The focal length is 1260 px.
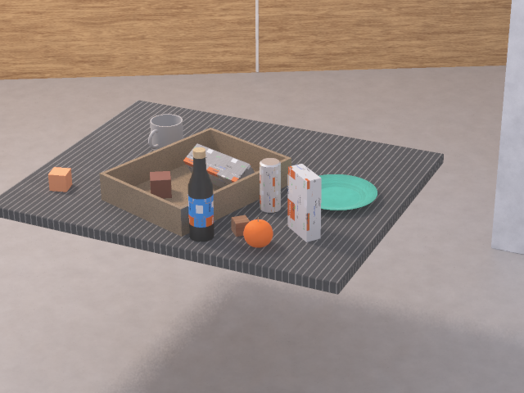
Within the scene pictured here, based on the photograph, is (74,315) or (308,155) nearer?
(308,155)

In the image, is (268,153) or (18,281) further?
(18,281)

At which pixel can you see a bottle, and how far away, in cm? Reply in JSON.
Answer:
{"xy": [201, 200], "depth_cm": 300.3}

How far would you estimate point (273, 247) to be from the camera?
3026 millimetres

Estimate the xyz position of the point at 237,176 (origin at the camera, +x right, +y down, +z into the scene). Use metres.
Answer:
(-0.062, -0.051, 3.223)

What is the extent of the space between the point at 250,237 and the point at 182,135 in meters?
0.63

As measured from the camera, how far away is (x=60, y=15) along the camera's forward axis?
559.5cm

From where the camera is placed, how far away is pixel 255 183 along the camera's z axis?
3.23m

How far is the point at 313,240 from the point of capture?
3.06m

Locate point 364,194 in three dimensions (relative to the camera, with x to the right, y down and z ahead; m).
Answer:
(0.265, -0.005, 3.260)

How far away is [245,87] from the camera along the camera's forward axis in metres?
5.61

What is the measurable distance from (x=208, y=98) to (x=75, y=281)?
1.61m

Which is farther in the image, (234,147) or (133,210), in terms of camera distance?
(234,147)

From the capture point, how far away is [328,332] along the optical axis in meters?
3.81

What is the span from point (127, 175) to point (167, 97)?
2241 millimetres

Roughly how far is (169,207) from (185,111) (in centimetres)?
76.9

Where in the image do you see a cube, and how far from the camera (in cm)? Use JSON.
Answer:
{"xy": [160, 184], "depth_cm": 324.2}

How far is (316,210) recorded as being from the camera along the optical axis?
3024 mm

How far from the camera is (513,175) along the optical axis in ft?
13.51
